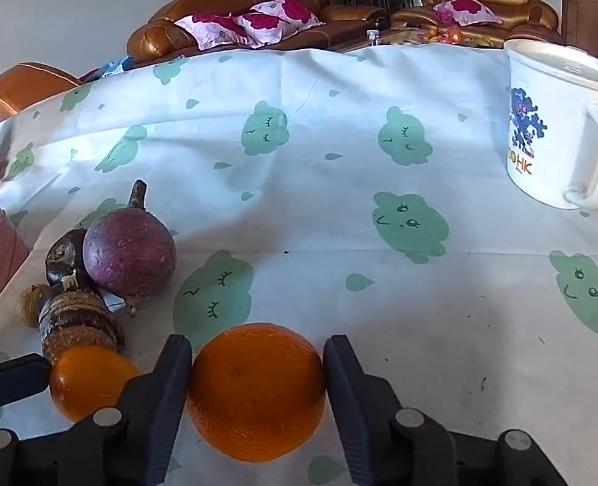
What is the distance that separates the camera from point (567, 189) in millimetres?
203

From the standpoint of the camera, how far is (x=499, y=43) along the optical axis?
212.3cm

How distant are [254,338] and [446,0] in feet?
12.675

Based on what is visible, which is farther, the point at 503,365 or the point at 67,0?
the point at 67,0

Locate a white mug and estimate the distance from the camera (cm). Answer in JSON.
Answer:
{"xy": [558, 131], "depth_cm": 18.5}

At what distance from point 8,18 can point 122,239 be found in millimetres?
2622

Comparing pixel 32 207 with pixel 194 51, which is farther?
pixel 194 51

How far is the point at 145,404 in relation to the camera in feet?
0.259

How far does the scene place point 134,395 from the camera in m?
0.082

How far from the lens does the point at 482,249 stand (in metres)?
0.195

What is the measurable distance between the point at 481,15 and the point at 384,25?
91.0 cm

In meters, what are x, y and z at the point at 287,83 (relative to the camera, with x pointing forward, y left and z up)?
(0.328, 0.008, 0.147)

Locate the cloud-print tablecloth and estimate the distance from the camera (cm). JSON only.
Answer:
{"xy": [374, 291], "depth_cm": 18.1}

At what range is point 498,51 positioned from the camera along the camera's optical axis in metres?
0.301

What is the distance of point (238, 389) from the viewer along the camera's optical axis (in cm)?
10.3

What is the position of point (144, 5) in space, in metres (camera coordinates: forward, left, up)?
(2.242, 1.099, 1.796)

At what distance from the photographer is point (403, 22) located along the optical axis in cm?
280.5

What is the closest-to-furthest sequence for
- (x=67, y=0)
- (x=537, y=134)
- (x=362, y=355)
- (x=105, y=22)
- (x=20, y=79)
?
(x=362, y=355)
(x=537, y=134)
(x=20, y=79)
(x=67, y=0)
(x=105, y=22)

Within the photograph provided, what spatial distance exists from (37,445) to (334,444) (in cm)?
10.3
